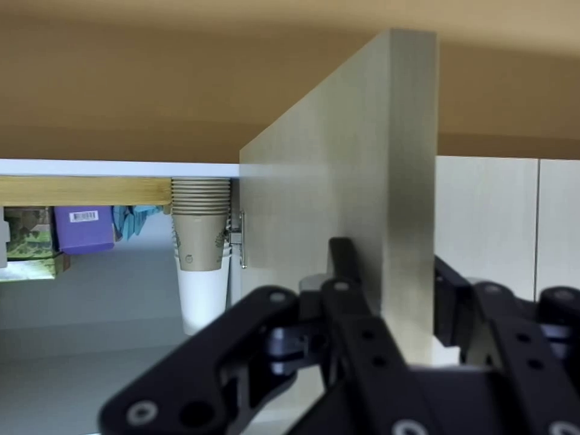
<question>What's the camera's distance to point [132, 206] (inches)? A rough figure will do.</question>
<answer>24 in</answer>
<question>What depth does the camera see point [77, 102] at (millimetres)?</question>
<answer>752 mm</answer>
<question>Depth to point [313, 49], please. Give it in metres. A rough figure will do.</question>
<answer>0.86 m</answer>
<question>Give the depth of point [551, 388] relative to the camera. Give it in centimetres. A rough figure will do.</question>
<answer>8 cm</answer>
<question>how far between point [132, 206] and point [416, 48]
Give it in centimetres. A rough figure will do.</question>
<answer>54 cm</answer>
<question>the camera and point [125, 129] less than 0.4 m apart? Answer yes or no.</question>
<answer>no</answer>
